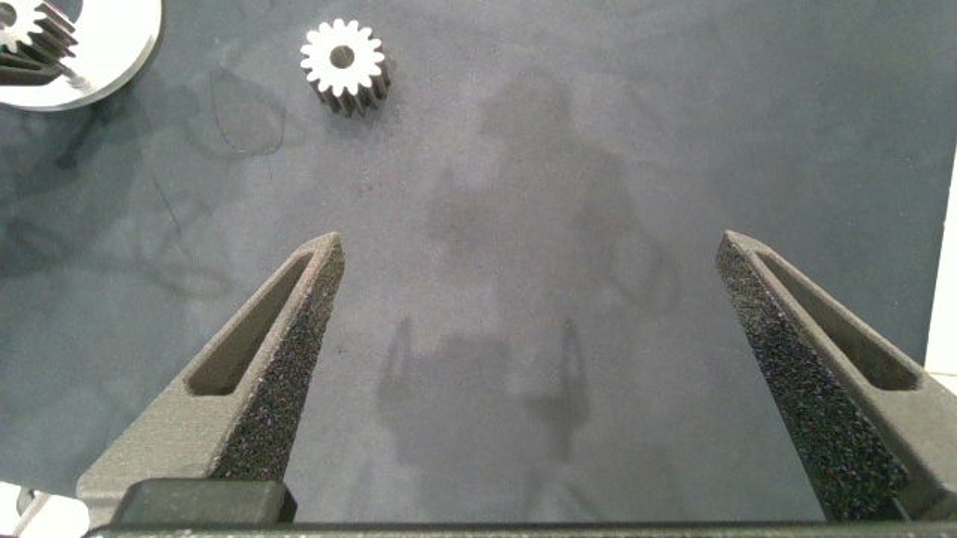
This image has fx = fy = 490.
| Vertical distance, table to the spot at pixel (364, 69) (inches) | 1.1 |
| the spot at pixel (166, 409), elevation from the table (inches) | 9.1 |
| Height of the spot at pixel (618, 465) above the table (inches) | 0.0 |
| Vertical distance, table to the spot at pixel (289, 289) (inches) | 8.1 |
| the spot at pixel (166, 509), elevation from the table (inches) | 9.6 |
